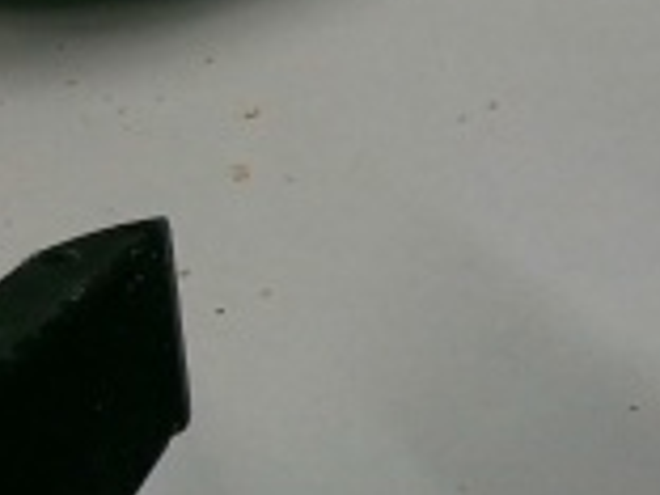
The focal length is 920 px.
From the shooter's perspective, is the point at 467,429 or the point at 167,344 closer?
the point at 167,344

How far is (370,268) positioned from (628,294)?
1.58 inches

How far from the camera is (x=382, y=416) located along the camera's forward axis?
0.129 metres

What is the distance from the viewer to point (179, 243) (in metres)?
0.161

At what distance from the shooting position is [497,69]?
0.154 metres

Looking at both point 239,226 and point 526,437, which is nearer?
point 526,437

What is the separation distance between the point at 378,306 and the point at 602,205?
1.44 inches

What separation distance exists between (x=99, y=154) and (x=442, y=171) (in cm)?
6.7

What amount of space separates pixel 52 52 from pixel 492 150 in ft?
0.334

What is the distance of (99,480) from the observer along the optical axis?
8.3 centimetres

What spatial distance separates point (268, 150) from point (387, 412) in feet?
0.183

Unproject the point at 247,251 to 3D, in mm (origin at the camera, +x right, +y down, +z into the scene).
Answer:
(-12, 0, 154)

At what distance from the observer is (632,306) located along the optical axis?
12.3 centimetres

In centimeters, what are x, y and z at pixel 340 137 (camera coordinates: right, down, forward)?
(0.2, -1.9, 16.0)

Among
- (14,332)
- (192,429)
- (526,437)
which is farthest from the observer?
(192,429)

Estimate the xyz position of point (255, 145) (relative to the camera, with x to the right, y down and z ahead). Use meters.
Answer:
(-0.012, -0.018, 0.167)

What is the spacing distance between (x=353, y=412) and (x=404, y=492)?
0.014 meters

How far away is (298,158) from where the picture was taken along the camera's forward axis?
0.528ft

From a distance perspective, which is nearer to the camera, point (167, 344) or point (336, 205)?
point (167, 344)

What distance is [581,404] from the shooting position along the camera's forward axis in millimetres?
118

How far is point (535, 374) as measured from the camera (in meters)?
0.123

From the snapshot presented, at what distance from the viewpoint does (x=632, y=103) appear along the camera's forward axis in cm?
14.0

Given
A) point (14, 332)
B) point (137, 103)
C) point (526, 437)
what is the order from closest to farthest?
point (14, 332) < point (526, 437) < point (137, 103)
